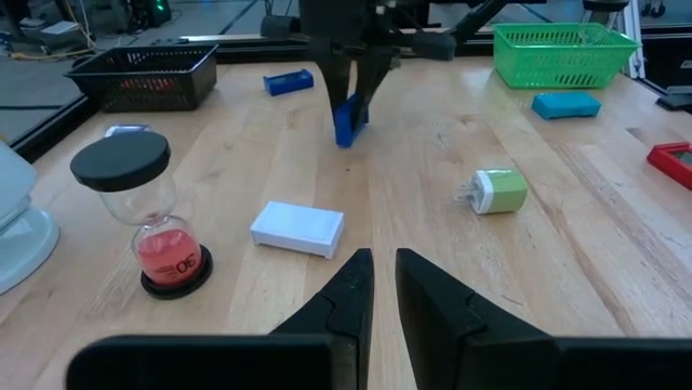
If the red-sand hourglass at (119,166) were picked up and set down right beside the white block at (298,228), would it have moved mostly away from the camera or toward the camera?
away from the camera

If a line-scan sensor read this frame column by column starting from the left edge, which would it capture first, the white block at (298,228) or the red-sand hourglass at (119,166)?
the red-sand hourglass

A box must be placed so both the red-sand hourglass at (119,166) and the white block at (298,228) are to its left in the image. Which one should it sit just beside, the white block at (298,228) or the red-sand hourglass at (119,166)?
the white block

